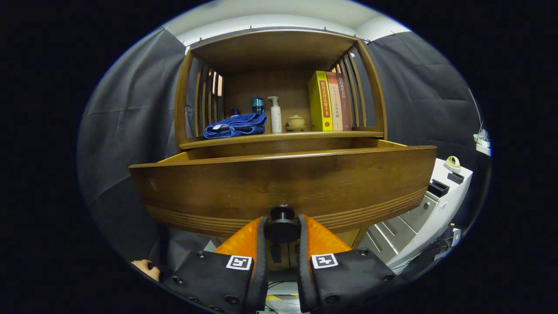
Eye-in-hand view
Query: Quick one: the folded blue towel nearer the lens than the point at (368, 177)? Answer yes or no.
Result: no
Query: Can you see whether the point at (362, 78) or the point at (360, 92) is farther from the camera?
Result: The point at (362, 78), by depth.
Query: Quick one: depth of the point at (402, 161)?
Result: The camera is 14.1 cm from the point at (402, 161).
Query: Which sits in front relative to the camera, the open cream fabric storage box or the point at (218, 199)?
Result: This photo doesn't show any open cream fabric storage box.
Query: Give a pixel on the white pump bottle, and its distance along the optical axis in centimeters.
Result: (275, 114), 58.3 cm
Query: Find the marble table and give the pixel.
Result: I don't see any marble table in this image.
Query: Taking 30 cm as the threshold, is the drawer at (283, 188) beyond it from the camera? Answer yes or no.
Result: no
